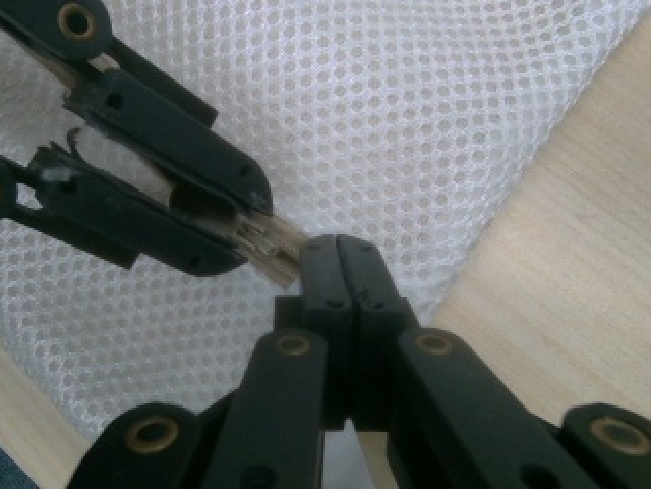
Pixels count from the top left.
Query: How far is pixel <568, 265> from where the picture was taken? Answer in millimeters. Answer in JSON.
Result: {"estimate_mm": 115}
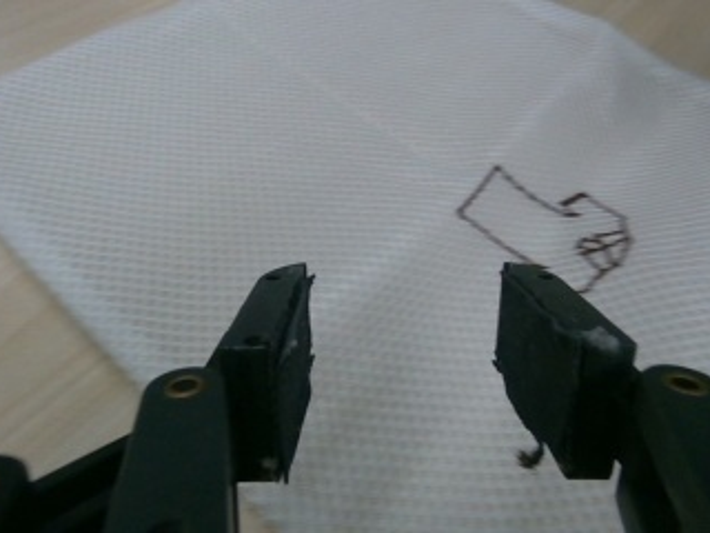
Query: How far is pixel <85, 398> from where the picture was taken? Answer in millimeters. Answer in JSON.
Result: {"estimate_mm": 146}
